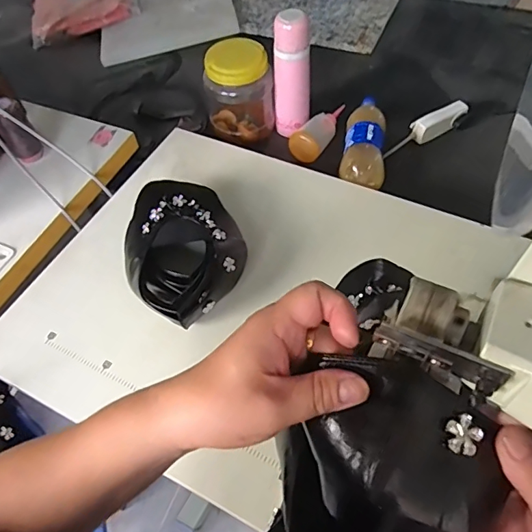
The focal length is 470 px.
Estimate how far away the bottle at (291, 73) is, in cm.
90.1
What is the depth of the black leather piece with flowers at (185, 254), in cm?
70.6
